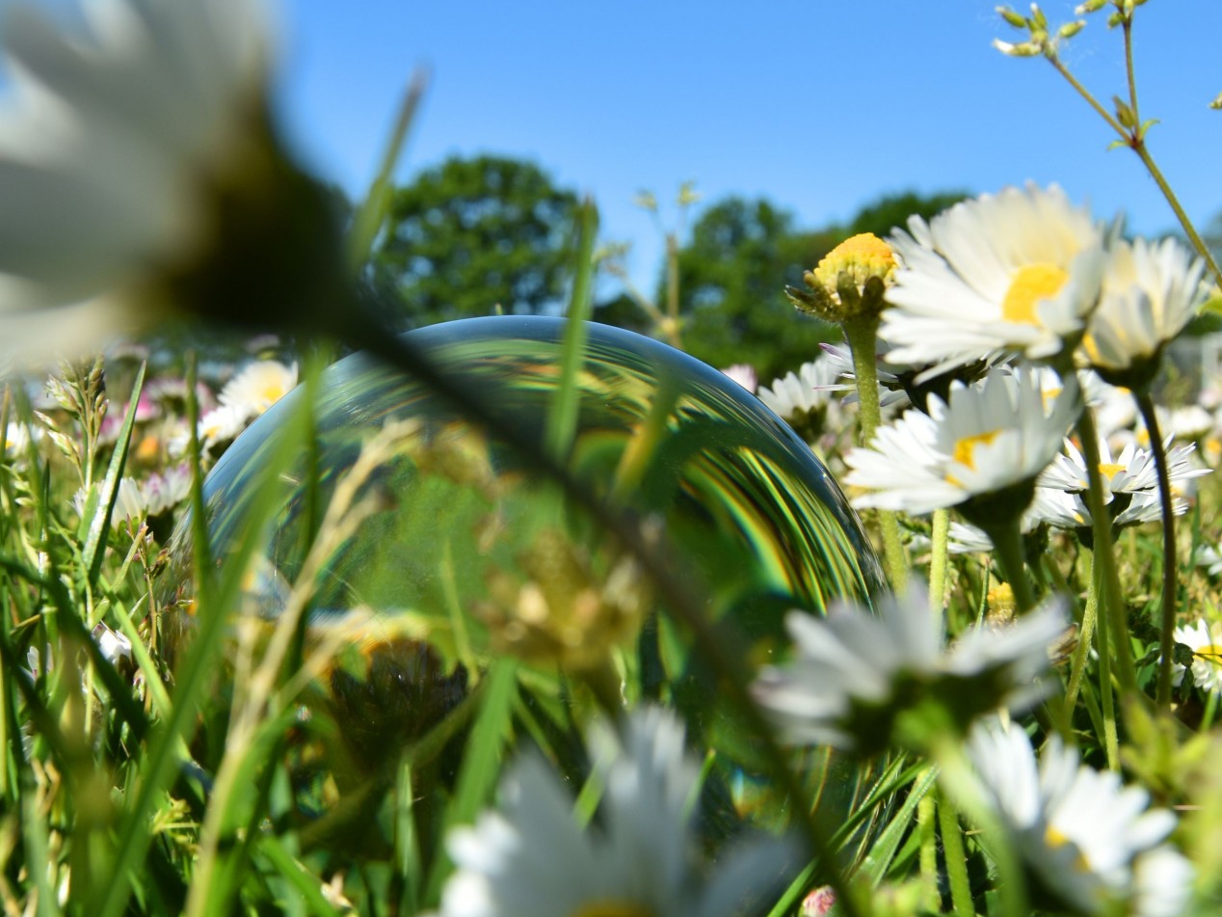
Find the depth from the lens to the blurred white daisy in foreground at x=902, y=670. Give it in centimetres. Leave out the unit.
11.1
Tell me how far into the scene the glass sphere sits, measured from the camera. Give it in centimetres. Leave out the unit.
17.0
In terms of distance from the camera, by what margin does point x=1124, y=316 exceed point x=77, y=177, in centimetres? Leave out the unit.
4.4
